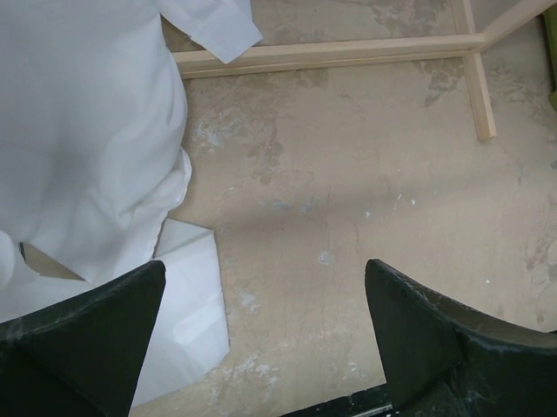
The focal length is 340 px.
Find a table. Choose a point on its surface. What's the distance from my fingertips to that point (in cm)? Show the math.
Where the fingertips would meet: at (264, 268), depth ≈ 14.8 cm
Table: at (365, 173), depth ≈ 45.9 cm
Ahead = object depth - fingertip depth = 45.9 - 14.8 = 31.1 cm
Right of the fingertips ≈ 12.1 cm
Down from the fingertips ≈ -7.7 cm
Straight-line distance = √(ahead² + right² + down²) = √(31.1² + 12.1² + (-7.7)²) = 34.2 cm
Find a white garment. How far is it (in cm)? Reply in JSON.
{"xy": [88, 131], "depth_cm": 35.1}
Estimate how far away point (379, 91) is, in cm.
47.1
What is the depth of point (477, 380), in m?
0.066
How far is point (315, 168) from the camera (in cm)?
44.4
